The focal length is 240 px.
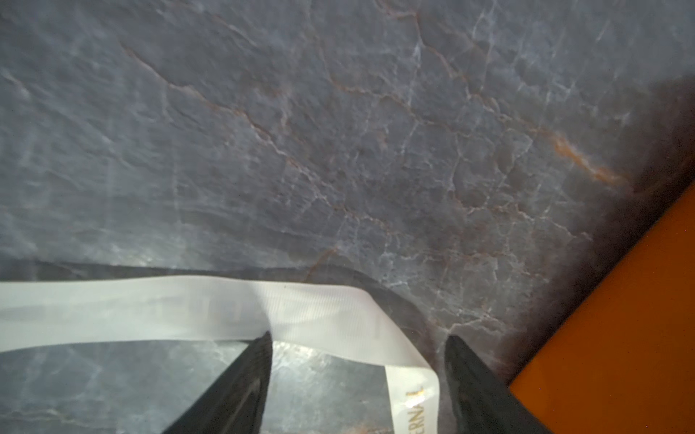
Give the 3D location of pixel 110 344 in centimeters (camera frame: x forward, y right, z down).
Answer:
(8.5, -8.4, 4.3)

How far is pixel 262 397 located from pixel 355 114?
0.101m

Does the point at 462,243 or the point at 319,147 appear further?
the point at 462,243

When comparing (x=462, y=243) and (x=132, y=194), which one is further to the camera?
(x=462, y=243)

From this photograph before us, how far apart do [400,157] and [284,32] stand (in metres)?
0.053

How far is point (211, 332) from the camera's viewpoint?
93 mm

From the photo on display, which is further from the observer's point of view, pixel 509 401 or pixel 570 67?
pixel 570 67

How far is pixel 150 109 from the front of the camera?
0.070m

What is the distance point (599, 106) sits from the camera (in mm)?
109

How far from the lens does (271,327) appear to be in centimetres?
9.9

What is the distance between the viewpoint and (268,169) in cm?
8.2

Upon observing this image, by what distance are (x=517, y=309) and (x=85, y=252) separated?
0.614ft

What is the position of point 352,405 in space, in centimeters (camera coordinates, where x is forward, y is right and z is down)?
(12.3, 0.0, 9.0)

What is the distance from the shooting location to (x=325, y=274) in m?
0.098

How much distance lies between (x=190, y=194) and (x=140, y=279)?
0.107ft

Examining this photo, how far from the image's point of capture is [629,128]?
118 mm

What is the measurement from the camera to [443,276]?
114 millimetres
